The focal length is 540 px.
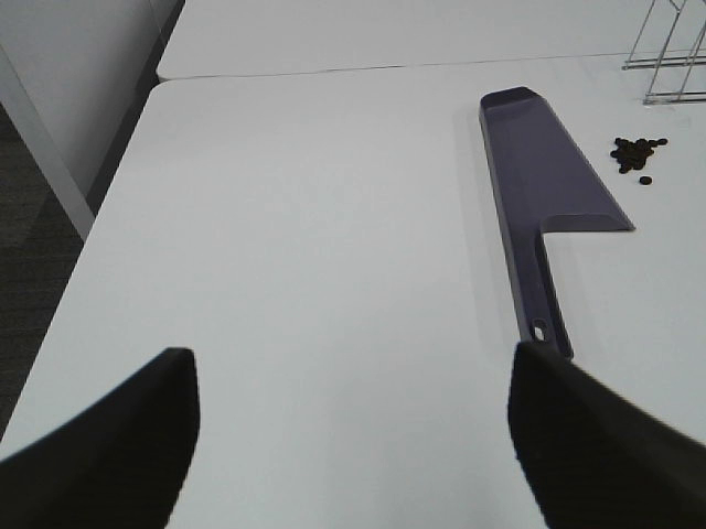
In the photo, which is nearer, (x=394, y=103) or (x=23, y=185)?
(x=394, y=103)

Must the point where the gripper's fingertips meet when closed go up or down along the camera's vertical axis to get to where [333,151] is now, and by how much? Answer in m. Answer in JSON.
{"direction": "up", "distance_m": 0.125}

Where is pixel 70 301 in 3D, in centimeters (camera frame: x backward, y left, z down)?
(-46.0, 23.5, 5.1)

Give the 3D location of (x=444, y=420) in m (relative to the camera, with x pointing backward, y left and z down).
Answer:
(-0.370, -0.063, 0.122)

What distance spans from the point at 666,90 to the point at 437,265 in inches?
14.34

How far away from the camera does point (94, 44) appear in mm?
649

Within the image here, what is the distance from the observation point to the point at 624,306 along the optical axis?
1.399 feet

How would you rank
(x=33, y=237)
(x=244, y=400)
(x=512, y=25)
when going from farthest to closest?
(x=33, y=237) > (x=512, y=25) > (x=244, y=400)

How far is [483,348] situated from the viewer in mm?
406

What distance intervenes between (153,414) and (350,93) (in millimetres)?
581

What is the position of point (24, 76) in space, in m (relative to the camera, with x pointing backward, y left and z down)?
(-0.505, 0.300, -0.151)

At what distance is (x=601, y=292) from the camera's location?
0.437 meters

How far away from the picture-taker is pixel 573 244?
471 millimetres

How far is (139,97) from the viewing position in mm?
771

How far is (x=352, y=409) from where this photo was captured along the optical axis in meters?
0.380

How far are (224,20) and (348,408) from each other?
61.0cm

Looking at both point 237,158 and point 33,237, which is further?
point 33,237

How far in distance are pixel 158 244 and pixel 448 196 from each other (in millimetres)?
272

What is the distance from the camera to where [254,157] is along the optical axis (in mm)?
572

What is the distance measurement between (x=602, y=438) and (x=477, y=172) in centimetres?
47.4

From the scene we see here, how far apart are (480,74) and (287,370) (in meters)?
0.435

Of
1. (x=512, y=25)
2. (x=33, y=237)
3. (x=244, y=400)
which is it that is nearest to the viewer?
(x=244, y=400)

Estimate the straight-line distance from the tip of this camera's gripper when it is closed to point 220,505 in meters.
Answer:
0.272

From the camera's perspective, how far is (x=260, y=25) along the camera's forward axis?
0.760 metres

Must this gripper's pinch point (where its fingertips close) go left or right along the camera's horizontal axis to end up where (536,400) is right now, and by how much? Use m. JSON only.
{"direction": "right", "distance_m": 0.036}

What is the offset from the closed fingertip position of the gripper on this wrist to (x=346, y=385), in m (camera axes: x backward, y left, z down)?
(-0.271, 0.003, 0.073)
